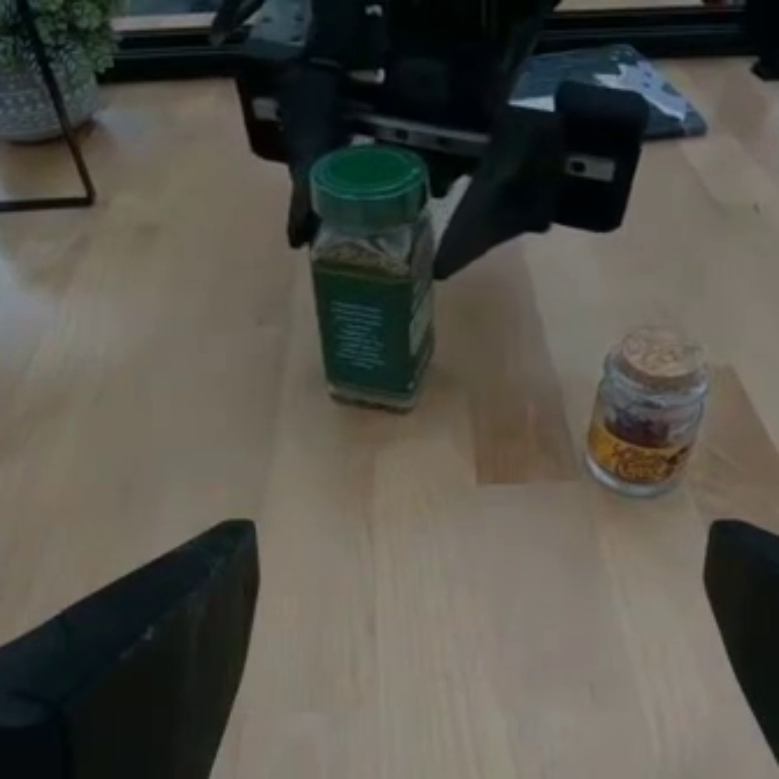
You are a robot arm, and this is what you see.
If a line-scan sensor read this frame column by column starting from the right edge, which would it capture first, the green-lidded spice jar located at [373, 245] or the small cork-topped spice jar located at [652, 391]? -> the small cork-topped spice jar
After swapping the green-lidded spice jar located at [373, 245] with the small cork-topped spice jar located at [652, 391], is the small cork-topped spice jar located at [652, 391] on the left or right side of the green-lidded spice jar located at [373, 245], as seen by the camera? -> left
